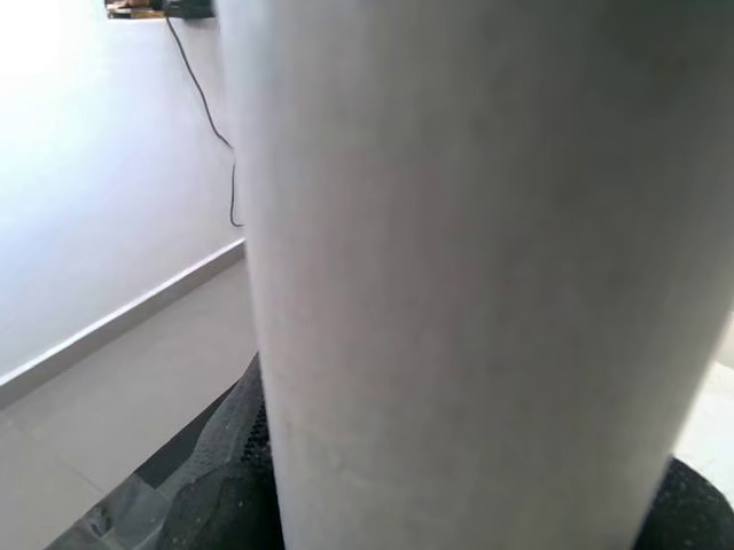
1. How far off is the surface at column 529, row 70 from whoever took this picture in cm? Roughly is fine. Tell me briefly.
Around 4 cm.
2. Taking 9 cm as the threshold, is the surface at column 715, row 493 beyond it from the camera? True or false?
false
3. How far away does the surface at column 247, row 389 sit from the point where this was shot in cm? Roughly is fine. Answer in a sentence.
Its depth is about 7 cm.
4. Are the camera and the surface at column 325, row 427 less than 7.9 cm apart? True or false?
true
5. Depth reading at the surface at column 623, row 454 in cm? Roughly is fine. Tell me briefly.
6 cm from the camera.
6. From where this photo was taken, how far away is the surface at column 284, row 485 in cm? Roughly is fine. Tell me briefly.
6 cm from the camera.
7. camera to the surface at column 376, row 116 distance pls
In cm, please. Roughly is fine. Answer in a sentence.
The depth is 4 cm.
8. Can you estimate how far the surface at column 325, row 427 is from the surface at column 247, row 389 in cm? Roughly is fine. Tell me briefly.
2 cm or so.
